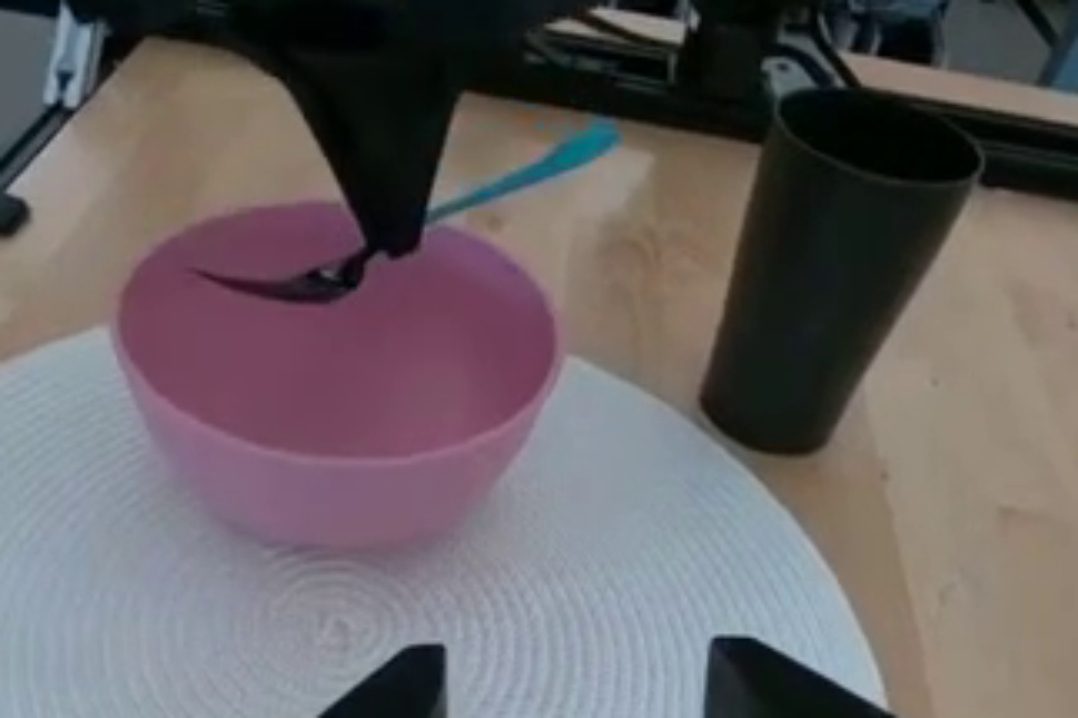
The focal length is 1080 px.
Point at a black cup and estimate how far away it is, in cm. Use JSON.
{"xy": [889, 195], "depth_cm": 36.3}
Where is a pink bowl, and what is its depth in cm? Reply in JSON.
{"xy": [342, 412], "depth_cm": 41.9}
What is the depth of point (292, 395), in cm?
41.8
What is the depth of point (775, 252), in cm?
39.5
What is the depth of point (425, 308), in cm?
41.0
